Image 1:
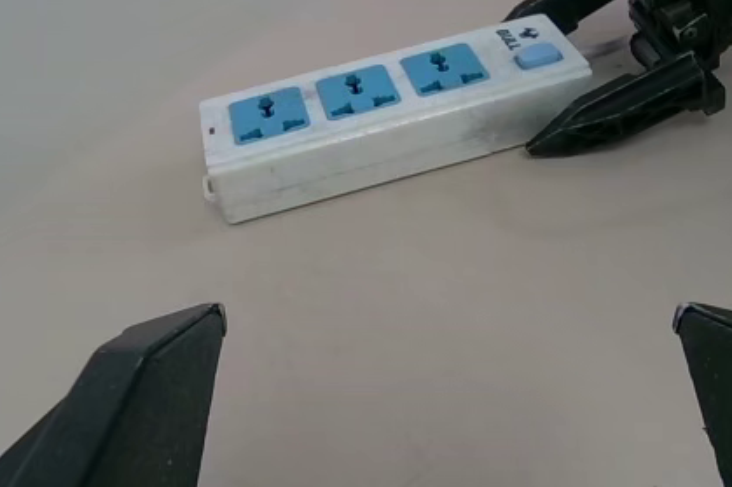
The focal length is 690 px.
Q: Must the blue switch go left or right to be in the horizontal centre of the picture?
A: Left.
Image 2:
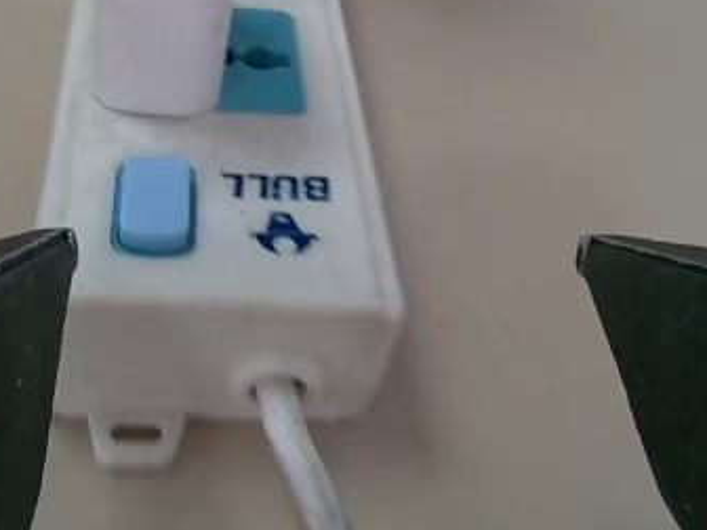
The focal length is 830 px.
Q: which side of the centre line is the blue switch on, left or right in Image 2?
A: Left.
